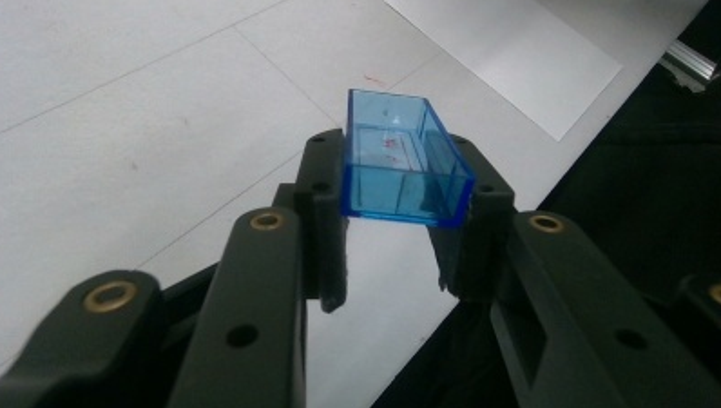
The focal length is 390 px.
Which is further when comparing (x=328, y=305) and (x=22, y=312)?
(x=22, y=312)

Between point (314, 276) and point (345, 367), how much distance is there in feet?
0.288

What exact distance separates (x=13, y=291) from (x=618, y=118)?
35.5cm

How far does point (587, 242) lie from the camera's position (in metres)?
0.077

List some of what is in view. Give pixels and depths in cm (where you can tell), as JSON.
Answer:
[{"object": "clear blue rectangular cap", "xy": [404, 165]}, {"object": "paper", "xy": [504, 46], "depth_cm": 27.3}]

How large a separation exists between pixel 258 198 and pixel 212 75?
3.14 inches

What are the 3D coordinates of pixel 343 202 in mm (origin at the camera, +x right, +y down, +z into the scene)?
(-4, 0, 92)

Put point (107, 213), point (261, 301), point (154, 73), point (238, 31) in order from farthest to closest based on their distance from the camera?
1. point (238, 31)
2. point (154, 73)
3. point (107, 213)
4. point (261, 301)

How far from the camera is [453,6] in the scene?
0.281 metres

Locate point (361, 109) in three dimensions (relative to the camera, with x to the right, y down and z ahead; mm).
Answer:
(0, -34, 144)

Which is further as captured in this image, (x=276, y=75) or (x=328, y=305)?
(x=276, y=75)

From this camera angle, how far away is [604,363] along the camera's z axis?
0.168ft

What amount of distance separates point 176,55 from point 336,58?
9.0 centimetres

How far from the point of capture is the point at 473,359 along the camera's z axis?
0.593ft

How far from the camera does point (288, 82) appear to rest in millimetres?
223

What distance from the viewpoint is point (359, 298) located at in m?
0.177

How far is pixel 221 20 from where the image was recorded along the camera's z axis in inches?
9.17

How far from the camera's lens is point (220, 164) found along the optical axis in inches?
7.58
